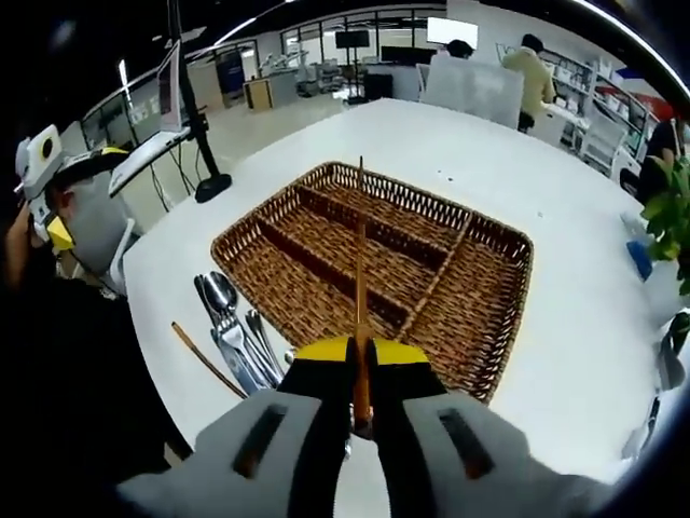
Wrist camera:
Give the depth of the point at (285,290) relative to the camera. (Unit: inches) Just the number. 10.1
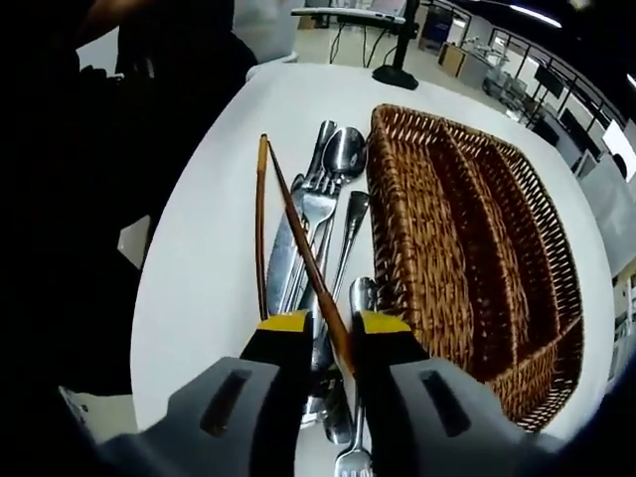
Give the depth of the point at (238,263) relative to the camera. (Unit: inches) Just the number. 5.7
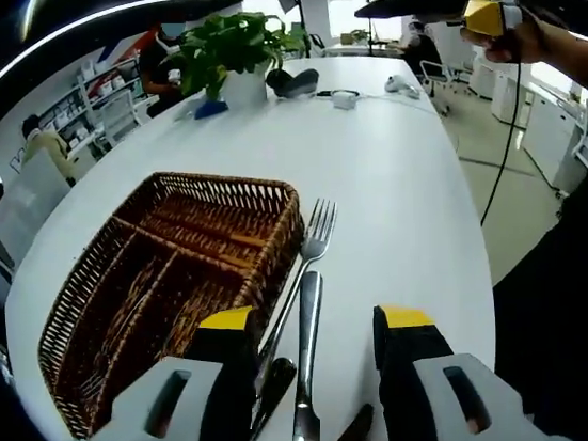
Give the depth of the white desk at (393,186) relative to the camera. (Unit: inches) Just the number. 10.3
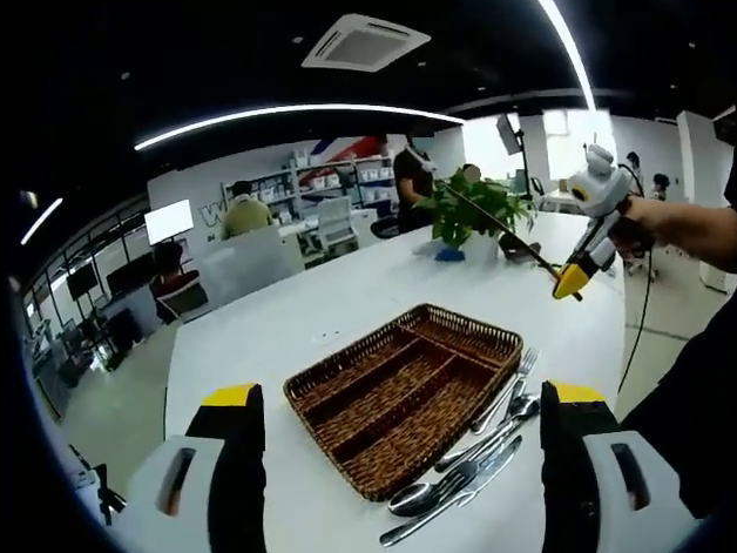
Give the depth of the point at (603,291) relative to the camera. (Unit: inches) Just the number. 17.9
